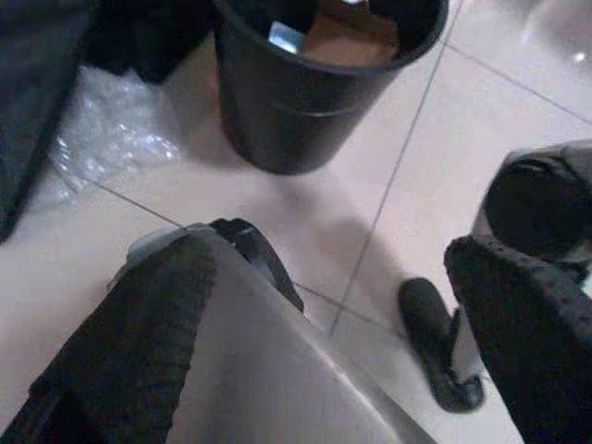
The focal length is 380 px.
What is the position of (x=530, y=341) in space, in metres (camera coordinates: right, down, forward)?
(0.043, 0.023, 0.070)

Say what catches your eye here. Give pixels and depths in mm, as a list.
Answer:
- small pale scrap (285,38): 515 mm

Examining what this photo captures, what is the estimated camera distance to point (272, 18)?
50.7 centimetres

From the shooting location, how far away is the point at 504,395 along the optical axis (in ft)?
0.26

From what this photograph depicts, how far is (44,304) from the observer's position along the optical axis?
45.5 cm

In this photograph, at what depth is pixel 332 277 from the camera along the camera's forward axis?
0.57 m

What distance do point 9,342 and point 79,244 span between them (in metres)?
0.13

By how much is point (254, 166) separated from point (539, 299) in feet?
1.74

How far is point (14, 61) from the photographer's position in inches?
15.38

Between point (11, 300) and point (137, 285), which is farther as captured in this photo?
point (11, 300)

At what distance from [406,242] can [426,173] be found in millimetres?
133

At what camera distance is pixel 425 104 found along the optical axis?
685 millimetres

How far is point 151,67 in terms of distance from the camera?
0.54 m

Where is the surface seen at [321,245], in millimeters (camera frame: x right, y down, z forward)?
(33, 38, 577)

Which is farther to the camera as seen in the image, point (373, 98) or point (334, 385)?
point (373, 98)

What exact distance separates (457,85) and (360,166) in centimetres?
27.3

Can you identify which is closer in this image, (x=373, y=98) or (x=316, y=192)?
(x=373, y=98)

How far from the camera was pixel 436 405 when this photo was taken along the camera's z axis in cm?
54.0
